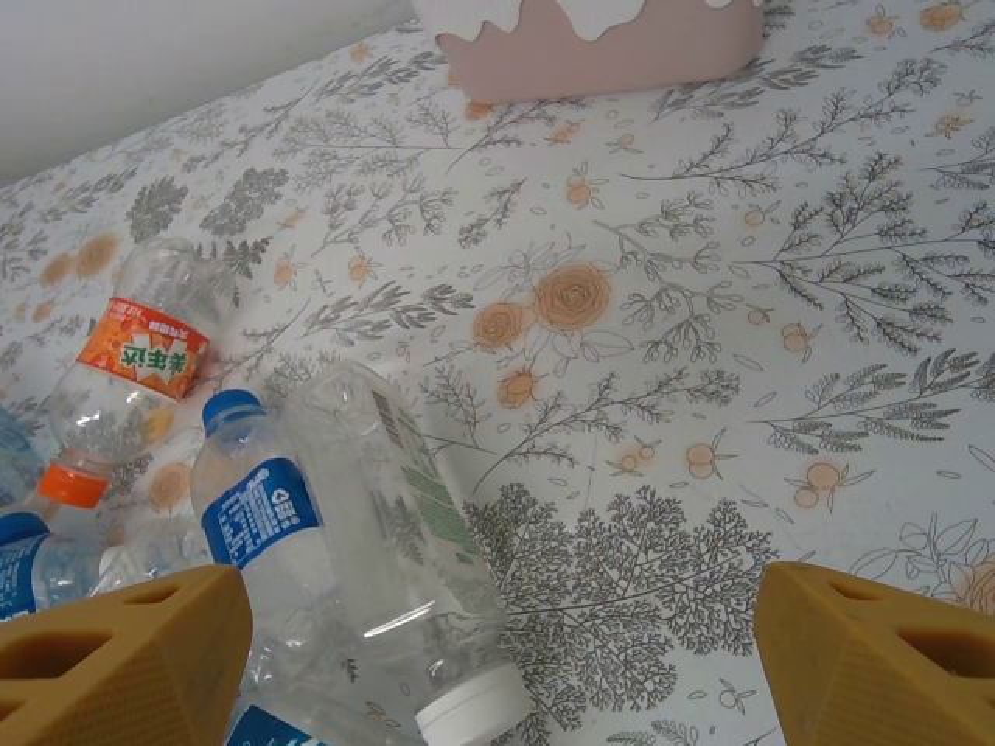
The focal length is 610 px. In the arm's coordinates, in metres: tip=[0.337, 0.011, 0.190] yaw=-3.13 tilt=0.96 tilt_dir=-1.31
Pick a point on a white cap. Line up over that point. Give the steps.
White cap: pixel (488, 703)
Spot straight below the gripper: (653, 642)
Error right in the image ≈ -0.051 m
Error up in the image ≈ -0.019 m
Image right, in the arm's axes = (cos(yaw), sin(yaw)) = (cos(-3.13), sin(-3.13)) = (-1.000, -0.012)
Image up, in the arm's axes = (-sin(yaw), cos(yaw)) = (0.012, -1.000)
Move = error right * image right + error up * image up = -0.051 * (-1.000, -0.012) + (-0.019) * (0.012, -1.000) = (0.051, 0.020) m
Goal = tip + move = (0.337, 0.011) + (0.051, 0.020) = (0.388, 0.031) m
Distance to move = sqrt(0.051^2 + 0.020^2) = 0.055 m
Already lined up (within 0.02 m)? 0.055 >= 0.02, so no
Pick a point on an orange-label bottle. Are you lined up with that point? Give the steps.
Orange-label bottle: pixel (146, 348)
Spot straight below the gripper: (653, 642)
Error right in the image ≈ -0.250 m
Error up in the image ≈ 0.152 m
Image right, in the arm's axes = (cos(yaw), sin(yaw)) = (cos(-3.13), sin(-3.13)) = (-1.000, -0.012)
Image up, in the arm's axes = (-sin(yaw), cos(yaw)) = (0.012, -1.000)
Move = error right * image right + error up * image up = -0.250 * (-1.000, -0.012) + 0.152 * (0.012, -1.000) = (0.252, -0.149) m
Goal = tip + move = (0.337, 0.011) + (0.252, -0.149) = (0.589, -0.138) m
Distance to move = sqrt(0.252^2 + (-0.149)^2) = 0.293 m
Lined up (within 0.02 m)? 0.293 >= 0.02, so no
